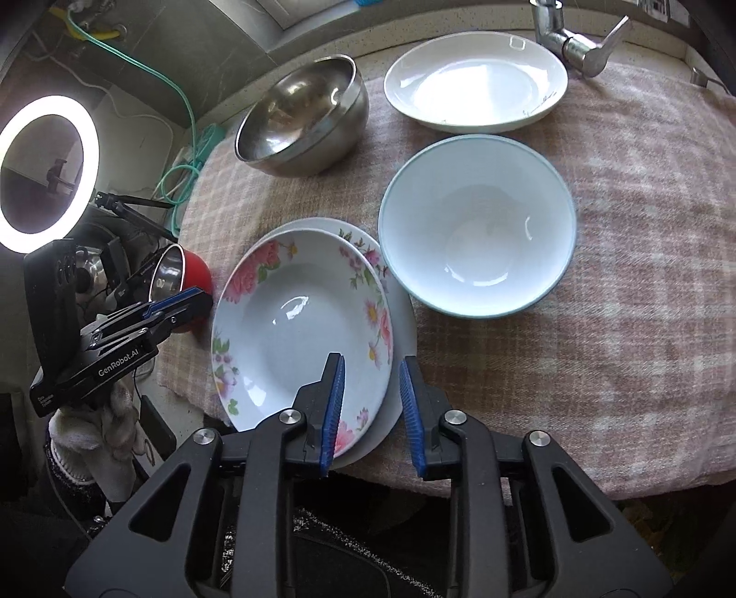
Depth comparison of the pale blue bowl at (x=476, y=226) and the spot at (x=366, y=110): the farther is the spot at (x=366, y=110).
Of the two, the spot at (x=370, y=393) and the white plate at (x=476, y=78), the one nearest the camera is the spot at (x=370, y=393).
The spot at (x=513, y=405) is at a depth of 156 mm.
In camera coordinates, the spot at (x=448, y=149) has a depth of 155 mm.
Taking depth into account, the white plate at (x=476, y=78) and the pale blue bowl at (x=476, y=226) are 188 mm apart.
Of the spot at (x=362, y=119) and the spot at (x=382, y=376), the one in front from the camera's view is the spot at (x=382, y=376).
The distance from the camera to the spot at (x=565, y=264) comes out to 111 mm.
